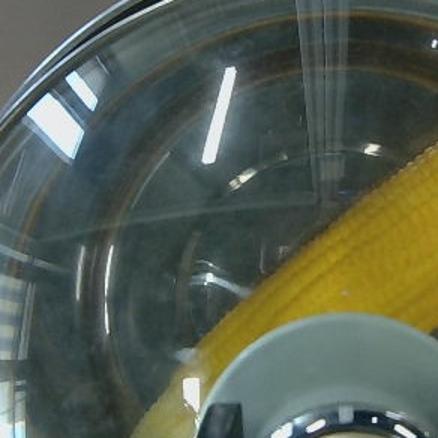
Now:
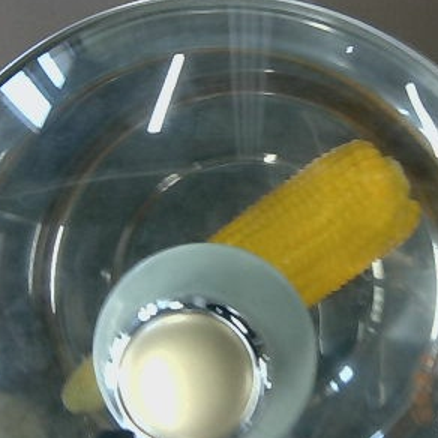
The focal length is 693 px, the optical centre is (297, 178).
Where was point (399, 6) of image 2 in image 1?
out of view
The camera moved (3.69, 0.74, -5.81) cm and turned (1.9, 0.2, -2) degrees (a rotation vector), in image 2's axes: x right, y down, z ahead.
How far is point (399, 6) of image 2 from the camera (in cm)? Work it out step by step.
In image 1: out of view, so can't triangulate
Estimated depth ≈ 37.2 cm
